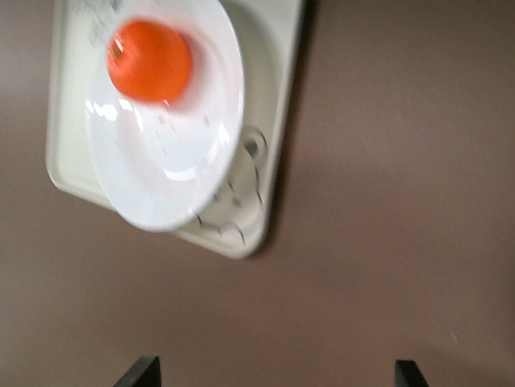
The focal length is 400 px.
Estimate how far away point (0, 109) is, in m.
0.624
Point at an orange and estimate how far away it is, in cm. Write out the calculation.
Pixel: (149, 61)
Edges: (133, 100), (167, 25)
Span in pixels = √((167 − 133)² + (100 − 25)²) = 82 px
Real span ≈ 7.3 cm
Distance from the camera = focal length × real span / span in pixels = 400 × 7.3 / 82 = 35.6 cm
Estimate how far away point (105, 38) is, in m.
0.455
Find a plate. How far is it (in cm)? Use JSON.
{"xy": [171, 171], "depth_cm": 40.4}
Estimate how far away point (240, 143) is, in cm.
34.9
